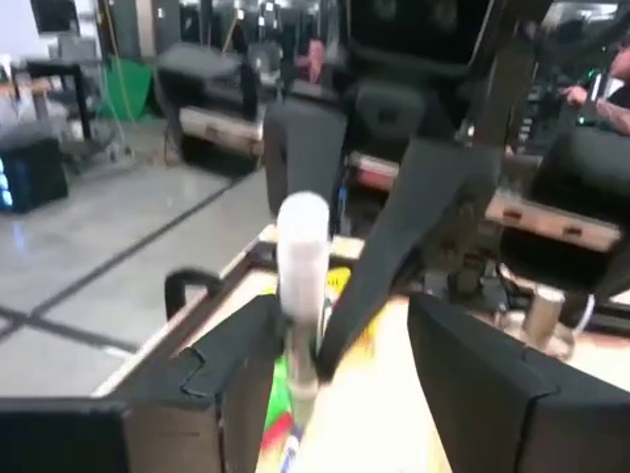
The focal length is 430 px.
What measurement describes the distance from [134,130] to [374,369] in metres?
5.309

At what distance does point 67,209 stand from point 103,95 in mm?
2232

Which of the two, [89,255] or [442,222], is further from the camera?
[89,255]

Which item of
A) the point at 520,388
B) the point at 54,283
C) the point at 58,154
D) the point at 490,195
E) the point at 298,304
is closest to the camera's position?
the point at 520,388

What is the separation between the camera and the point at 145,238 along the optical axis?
2868 mm

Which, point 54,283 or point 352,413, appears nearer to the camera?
point 352,413

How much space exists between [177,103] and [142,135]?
528.6 cm

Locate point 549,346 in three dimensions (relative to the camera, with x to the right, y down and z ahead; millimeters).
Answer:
(315, 148, 573)

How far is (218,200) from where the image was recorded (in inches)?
141.94

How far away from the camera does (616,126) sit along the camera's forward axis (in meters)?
1.900

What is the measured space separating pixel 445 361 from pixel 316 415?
16.56 inches

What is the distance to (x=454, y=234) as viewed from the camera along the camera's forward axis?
145mm

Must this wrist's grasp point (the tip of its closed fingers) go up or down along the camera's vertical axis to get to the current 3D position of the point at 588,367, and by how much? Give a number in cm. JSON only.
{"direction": "down", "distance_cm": 15.2}

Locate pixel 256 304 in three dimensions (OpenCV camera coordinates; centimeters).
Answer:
(-1.3, 1.5, 9.7)

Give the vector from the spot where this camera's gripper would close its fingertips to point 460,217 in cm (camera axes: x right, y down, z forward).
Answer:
(3.9, -2.6, 2.9)

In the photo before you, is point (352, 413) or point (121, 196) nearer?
point (352, 413)

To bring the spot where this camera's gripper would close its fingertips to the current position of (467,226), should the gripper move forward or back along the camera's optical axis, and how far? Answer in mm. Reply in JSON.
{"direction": "forward", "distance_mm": 31}

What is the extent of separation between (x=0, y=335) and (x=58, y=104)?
2.950 meters

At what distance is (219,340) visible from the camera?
77mm

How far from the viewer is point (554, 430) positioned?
54 millimetres

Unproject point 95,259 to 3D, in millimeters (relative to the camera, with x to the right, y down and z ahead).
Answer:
(-1345, 141, 2561)

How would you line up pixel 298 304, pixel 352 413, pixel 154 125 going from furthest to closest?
pixel 154 125, pixel 352 413, pixel 298 304

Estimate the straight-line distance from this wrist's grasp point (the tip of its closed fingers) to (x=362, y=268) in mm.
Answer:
18

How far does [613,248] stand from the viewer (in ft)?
0.470

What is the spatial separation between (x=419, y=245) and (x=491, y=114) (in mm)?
55

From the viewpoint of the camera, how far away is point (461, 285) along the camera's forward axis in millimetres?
671

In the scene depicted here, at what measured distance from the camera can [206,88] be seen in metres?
0.166
